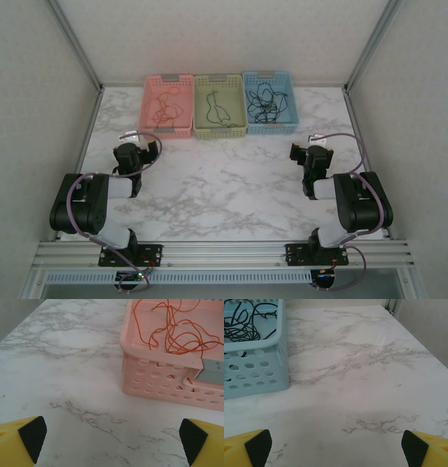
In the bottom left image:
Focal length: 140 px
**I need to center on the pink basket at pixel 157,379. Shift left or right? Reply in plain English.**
The pink basket at pixel 157,379 is positioned to the gripper's right.

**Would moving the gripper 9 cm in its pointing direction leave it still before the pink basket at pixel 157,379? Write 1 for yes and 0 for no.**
0

